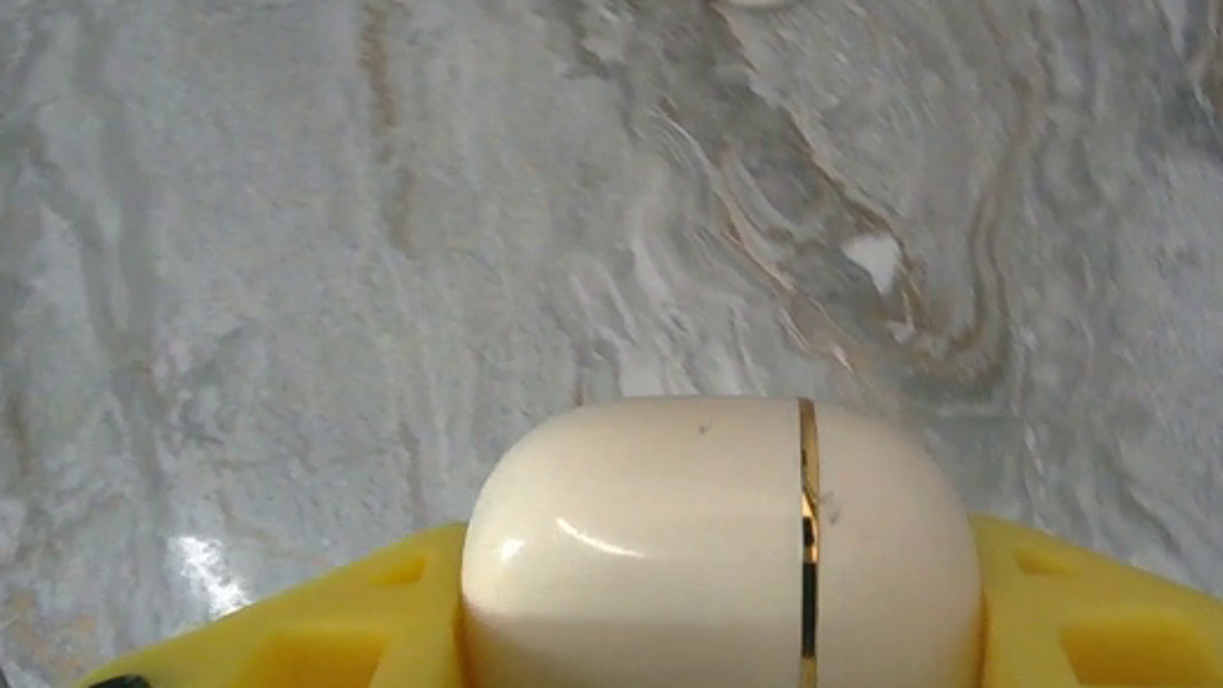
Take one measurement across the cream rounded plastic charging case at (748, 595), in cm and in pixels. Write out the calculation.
Real span: about 4.1 cm
Edge pixels: (463, 595), (980, 595)
Span in pixels = 980 - 463 = 517 px
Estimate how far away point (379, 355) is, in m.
0.308
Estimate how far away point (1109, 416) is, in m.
0.297
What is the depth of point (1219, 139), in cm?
33.6
